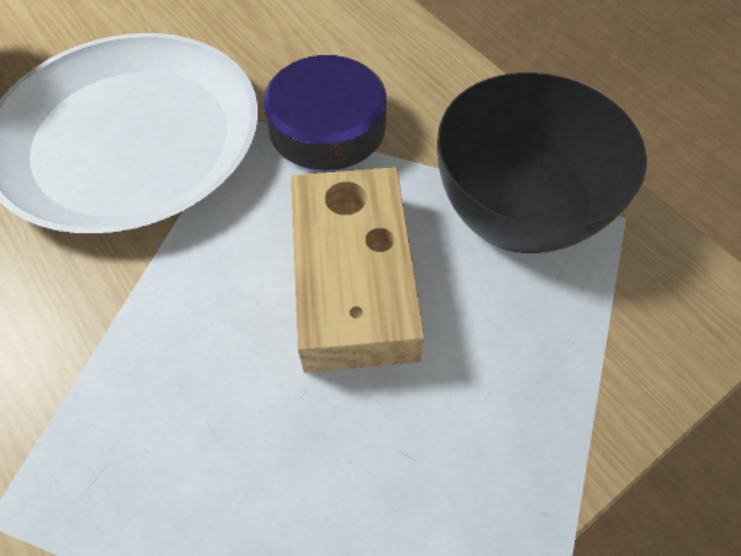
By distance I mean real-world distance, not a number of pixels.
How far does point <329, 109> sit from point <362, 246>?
around 4.4 inches
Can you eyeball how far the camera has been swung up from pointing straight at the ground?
around 30°
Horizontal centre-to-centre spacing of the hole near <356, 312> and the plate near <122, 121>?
around 8.8 inches
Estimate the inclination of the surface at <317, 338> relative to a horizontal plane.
around 0°
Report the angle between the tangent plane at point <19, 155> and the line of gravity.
around 57°
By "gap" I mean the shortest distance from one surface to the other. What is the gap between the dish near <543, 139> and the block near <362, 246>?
around 1.0 inches
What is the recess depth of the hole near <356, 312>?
around 0.2 inches
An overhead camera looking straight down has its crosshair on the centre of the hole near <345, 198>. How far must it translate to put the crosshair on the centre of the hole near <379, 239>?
around 1.5 inches
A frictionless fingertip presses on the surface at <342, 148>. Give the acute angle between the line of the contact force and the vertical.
around 89°
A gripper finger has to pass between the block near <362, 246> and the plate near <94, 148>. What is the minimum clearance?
around 1.6 inches
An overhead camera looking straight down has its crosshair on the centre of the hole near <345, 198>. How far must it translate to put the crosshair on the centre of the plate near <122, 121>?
around 6.9 inches
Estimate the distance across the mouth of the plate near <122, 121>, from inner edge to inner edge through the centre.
around 7.0 inches
